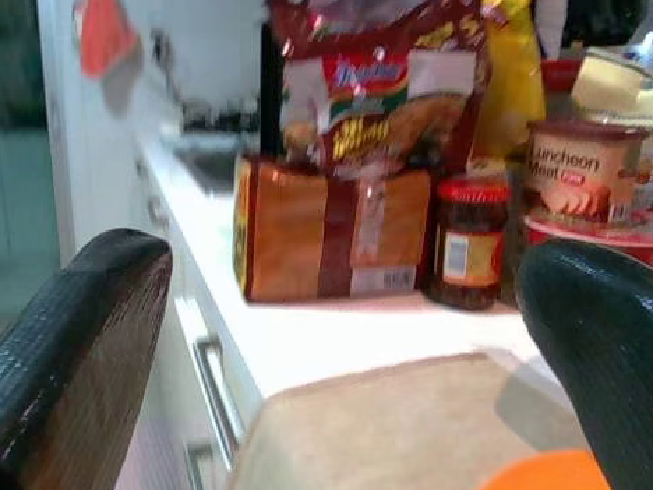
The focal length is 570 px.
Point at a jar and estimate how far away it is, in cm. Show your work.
Pixel: (470, 203)
Endpoints: (436, 239), (502, 245)
Apparent span = √((502 − 436)² + (245 − 239)²) = 66 px
True span ≈ 5.7 cm
Distance from the camera = focal length × true span ÷ apparent span = 570 × 5.7 ÷ 66 = 49.2 cm
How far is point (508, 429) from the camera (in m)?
0.334
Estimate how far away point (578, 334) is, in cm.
8.4
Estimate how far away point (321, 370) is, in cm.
40.0
